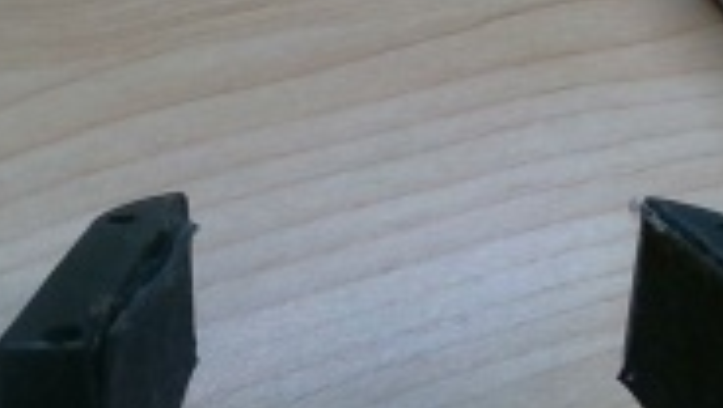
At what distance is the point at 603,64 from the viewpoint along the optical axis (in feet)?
0.598

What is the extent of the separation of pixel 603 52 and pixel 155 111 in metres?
0.096

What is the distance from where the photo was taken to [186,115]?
148 millimetres

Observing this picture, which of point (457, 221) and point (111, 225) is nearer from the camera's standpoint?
point (111, 225)

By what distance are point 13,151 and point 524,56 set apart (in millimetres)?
102

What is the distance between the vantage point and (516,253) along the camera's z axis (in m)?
0.147

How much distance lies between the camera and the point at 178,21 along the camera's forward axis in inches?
6.37

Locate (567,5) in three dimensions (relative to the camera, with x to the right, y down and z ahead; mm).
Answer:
(46, -44, 192)

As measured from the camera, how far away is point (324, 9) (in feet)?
0.567

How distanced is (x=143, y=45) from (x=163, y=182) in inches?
1.25

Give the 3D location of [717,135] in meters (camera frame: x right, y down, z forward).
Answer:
(0.073, -0.014, 0.177)

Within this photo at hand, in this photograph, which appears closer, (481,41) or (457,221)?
(457,221)

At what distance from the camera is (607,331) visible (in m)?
0.142

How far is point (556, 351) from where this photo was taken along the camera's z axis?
0.449 ft

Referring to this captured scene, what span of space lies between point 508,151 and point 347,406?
2.43 inches

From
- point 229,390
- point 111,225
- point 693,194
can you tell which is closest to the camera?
point 111,225

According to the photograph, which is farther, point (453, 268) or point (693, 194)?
point (693, 194)

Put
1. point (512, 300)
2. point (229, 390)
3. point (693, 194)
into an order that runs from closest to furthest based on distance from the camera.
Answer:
point (229, 390) < point (512, 300) < point (693, 194)

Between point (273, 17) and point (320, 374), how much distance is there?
0.250ft

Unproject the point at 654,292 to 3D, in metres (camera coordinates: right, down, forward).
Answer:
(0.032, 0.010, 0.093)

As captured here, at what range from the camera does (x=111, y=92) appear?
0.484 feet

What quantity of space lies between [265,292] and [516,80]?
73mm

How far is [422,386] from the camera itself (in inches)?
5.03
